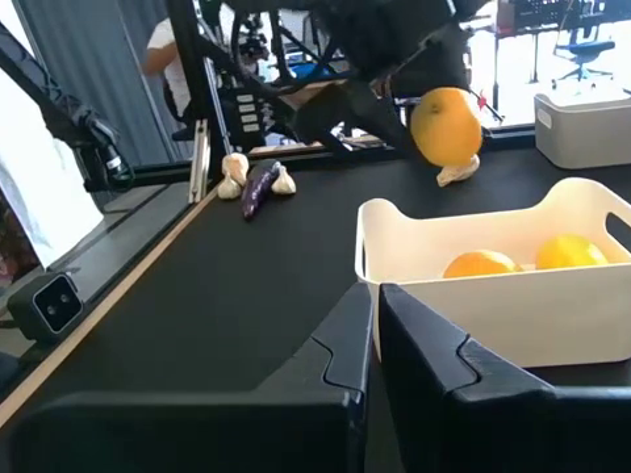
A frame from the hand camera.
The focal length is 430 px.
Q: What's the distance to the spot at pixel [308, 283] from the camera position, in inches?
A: 18.0 inches
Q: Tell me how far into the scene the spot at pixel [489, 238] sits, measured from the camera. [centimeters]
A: 36.7 centimeters
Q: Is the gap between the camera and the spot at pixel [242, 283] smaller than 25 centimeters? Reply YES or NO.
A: NO
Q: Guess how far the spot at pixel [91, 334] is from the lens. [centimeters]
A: 43.7 centimeters
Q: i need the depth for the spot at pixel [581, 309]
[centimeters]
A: 24.4 centimeters
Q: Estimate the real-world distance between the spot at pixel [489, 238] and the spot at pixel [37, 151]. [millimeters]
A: 2685 millimeters
